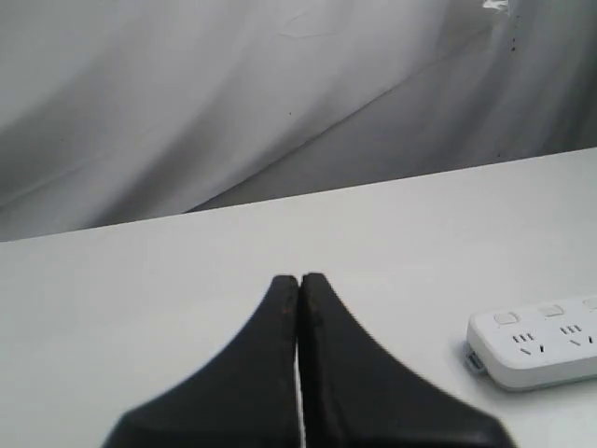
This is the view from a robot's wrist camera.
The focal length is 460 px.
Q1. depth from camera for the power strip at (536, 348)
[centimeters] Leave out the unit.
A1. 36.8

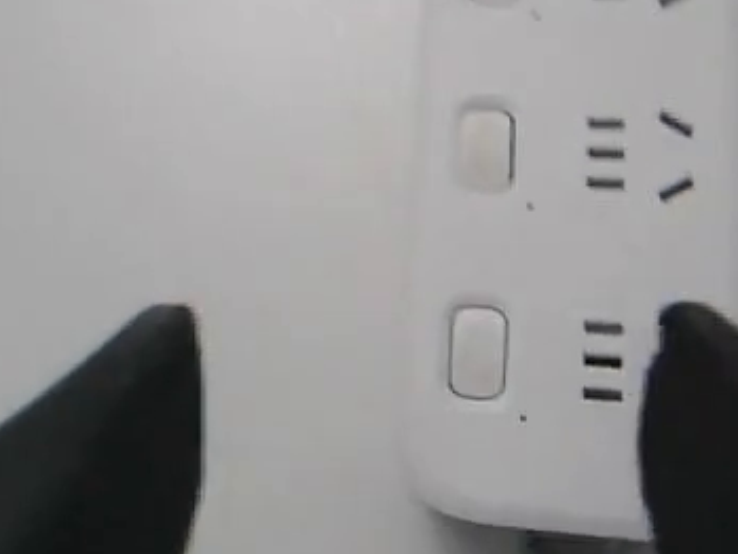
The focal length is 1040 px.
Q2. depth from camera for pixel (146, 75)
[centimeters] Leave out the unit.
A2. 27.3

